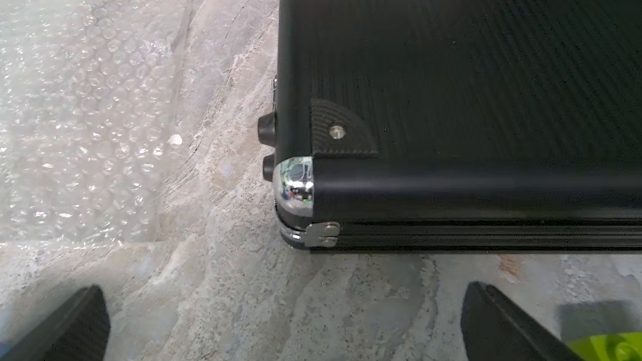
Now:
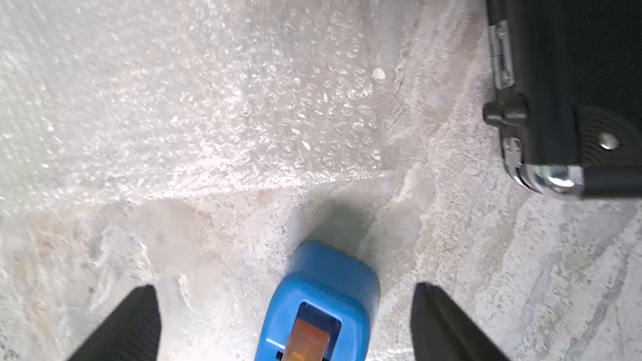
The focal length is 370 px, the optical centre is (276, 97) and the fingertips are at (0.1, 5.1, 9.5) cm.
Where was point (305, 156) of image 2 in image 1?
[54, 212]
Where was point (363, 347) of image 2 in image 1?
out of view
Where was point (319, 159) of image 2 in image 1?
[71, 216]
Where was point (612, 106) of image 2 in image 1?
[344, 108]
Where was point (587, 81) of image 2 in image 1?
[324, 84]
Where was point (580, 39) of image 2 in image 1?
[322, 60]
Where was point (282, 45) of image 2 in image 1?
[79, 94]
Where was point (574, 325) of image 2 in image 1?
out of view
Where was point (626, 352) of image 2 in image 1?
out of view
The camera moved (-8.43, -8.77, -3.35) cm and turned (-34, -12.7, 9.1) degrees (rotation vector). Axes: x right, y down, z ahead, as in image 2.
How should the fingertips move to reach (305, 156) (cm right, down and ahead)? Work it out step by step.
In image 1: (54, 212)
Lens distortion: small
Without the rotation = (54, 212) rotated by (34, 12.7, -9.1) degrees = (160, 10)
Disparity in y = 10 − 156 = -146 px
Pixels from centre = 10 − 97 = -87 px
Depth = (focal length × move down − pixels from centre × move ahead) ÷ disparity = (370 × (-8.77) − (-87) × (-3.35)) ÷ (-146) = (-3244.9 − 291.45) ÷ (-146) = -3536.35 ÷ (-146) = 24.2 cm
Right of the camera ≈ 1.8 cm
Down from the camera ≈ 3.6 cm
From the fingertips = (right, down, depth) − fingertips = (1.8, 3.6, 24.2) − (0.1, 5.1, 9.5) = (1.7, -1.5, 14.7) cm
Between the fingers? no
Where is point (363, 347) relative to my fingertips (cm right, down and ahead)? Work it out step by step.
In image 1: out of view, so can't triangulate
Estimated depth ≈ 18.6 cm
Right of the camera ≈ 4.3 cm
Down from the camera ≈ 11.7 cm
From the fingertips = (right, down, depth) − fingertips = (4.3, 11.7, 18.6) − (0.1, 5.1, 9.5) = (4.2, 6.6, 9.1) cm
Between the fingers? no
